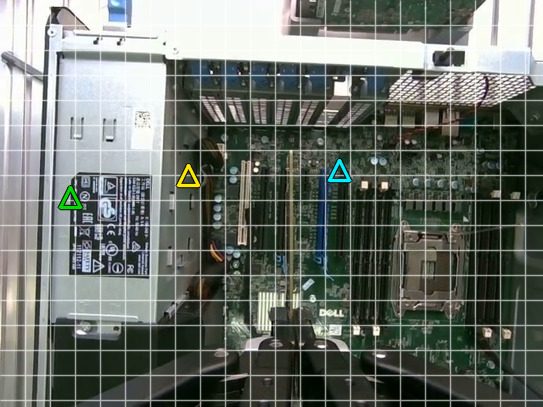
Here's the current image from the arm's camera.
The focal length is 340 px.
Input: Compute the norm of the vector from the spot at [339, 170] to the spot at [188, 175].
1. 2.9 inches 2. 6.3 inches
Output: 2.
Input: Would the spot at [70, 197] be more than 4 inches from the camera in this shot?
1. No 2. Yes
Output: 2.
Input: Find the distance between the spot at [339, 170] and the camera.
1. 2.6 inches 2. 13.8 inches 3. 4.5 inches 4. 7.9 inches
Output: 2.
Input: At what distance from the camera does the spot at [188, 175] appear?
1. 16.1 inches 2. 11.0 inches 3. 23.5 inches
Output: 2.
